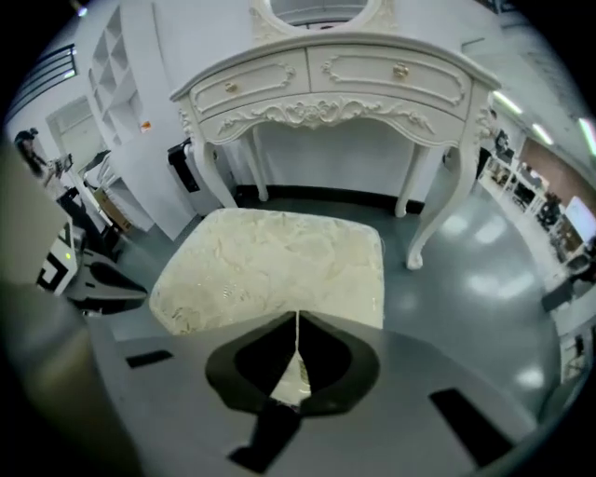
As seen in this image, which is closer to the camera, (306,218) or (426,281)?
(306,218)

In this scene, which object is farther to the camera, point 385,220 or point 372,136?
point 385,220

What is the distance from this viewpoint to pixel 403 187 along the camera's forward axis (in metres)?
0.645

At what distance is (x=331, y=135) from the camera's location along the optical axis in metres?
0.643

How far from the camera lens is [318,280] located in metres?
0.165

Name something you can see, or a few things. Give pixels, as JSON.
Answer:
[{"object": "table", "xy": [335, 84]}]

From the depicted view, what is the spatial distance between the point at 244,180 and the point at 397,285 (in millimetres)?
1183

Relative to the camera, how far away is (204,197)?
69.0 centimetres

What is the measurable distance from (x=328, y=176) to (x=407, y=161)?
0.473 meters

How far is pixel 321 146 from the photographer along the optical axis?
0.703m

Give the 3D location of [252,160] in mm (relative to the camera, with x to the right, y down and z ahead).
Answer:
(-279, -485, 761)

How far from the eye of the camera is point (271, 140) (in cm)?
73.5

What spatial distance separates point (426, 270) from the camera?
1.820 ft

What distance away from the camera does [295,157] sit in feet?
2.598

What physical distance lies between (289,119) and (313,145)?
18.68 inches

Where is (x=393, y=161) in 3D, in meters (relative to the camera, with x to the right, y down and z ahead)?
(0.524, -0.441, 0.635)

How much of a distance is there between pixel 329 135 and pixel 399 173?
1.492ft

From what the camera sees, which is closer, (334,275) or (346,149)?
(334,275)
